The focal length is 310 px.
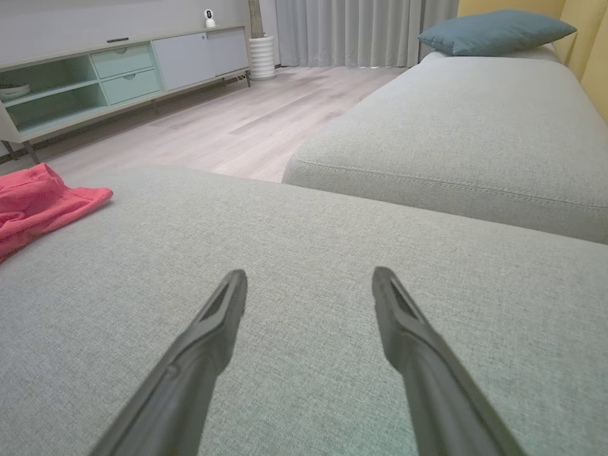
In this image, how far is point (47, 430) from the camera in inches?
6.30

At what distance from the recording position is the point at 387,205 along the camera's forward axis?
35.8cm

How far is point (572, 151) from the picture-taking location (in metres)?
0.464

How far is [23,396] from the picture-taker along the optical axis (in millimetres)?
179

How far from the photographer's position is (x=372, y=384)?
161 millimetres

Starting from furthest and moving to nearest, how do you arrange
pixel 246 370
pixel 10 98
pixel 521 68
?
pixel 10 98, pixel 521 68, pixel 246 370

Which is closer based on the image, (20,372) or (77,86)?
(20,372)

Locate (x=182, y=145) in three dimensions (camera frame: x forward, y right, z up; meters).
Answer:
(1.779, -0.679, 0.458)

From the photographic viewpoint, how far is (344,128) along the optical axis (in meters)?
0.620

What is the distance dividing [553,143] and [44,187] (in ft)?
2.305

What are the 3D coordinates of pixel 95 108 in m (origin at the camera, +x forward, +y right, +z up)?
(1.994, -1.306, 0.749)

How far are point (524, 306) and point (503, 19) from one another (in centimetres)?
158.1

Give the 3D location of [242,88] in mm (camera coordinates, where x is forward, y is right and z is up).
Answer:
(3067, -585, 1320)

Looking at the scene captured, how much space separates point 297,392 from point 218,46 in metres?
3.024

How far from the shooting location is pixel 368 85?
8.869ft

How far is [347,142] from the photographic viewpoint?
0.568 m

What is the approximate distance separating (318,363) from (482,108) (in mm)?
630

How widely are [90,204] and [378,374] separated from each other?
38.3cm

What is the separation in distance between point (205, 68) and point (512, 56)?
218.8cm

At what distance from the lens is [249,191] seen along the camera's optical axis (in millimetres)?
401

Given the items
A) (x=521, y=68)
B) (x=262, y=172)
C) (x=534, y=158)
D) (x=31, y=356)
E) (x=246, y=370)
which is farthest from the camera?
(x=262, y=172)

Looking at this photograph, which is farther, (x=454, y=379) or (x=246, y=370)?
(x=246, y=370)

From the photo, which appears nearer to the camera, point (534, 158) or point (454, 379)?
point (454, 379)
